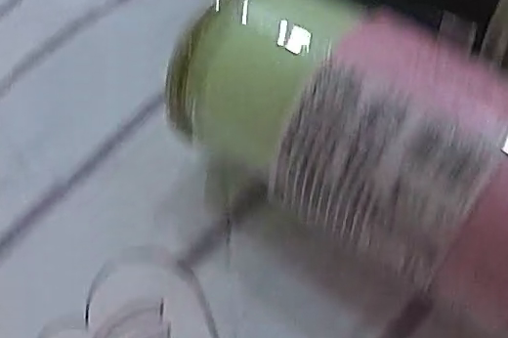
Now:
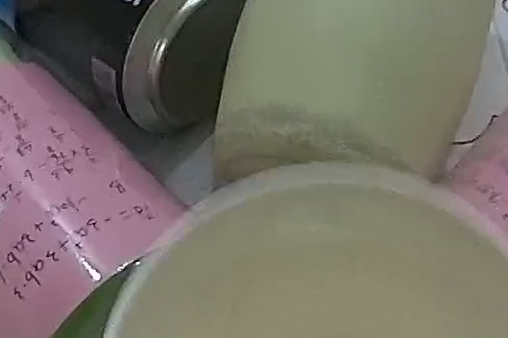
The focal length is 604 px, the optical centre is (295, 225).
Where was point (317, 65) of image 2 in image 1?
out of view
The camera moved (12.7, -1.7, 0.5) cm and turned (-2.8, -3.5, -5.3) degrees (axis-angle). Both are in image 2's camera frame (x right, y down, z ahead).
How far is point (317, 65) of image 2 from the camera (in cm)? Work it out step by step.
In image 1: out of view, so can't triangulate
Depth ~ 14.2 cm
